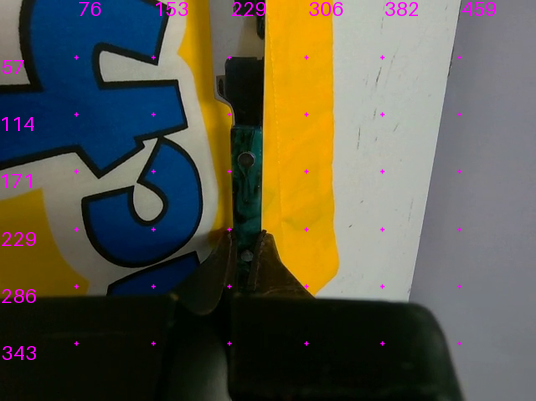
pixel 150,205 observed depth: 116 mm
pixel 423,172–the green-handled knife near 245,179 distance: 308 mm
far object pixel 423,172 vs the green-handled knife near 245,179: pixel 423,172
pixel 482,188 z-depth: 402 mm
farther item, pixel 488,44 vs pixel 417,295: pixel 417,295
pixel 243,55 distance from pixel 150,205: 61 mm
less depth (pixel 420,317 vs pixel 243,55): pixel 420,317
